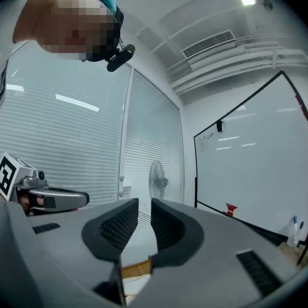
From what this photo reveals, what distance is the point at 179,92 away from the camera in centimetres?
146.6

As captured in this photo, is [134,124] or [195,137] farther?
[195,137]

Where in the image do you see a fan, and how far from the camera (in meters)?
(158, 175), 0.882 meters

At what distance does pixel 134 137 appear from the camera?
2.337ft

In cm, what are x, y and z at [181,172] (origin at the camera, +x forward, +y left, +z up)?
(128.6, -39.9, -26.4)

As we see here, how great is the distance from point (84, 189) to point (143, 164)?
0.470 metres

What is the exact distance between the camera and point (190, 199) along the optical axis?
51.77 inches

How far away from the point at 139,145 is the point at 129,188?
0.353 metres

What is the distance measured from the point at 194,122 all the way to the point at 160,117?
0.820 m

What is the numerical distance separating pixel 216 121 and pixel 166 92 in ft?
2.879

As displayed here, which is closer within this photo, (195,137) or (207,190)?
(207,190)

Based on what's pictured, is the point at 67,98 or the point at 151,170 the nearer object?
the point at 67,98

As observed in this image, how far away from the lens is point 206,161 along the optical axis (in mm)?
959

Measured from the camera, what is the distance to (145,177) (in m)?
0.752

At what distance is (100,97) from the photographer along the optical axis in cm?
51.1

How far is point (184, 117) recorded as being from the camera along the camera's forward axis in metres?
1.601

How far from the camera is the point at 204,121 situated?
1405 mm

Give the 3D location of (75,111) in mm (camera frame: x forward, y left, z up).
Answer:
(387, 456, 256)
